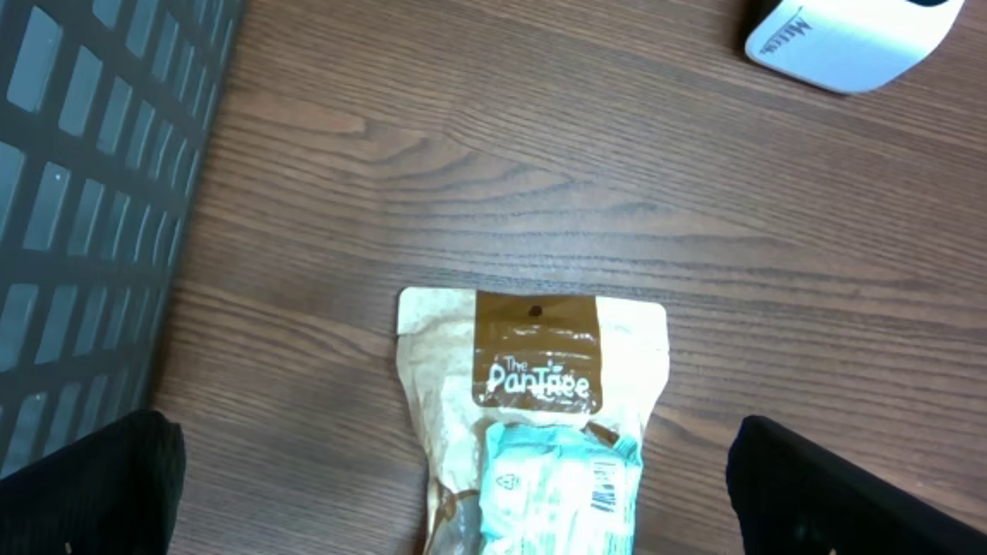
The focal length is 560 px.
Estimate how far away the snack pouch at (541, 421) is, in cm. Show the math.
Actual span ≈ 12.7 cm
Edge pixels: (414, 421), (646, 421)
Span in the image = 646 − 414 = 232 px
Depth = focal length × actual span / span in the image = 560 × 12.7 / 232 = 30.7 cm
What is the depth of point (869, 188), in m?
0.357
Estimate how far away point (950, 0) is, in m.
0.298
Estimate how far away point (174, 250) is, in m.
0.283
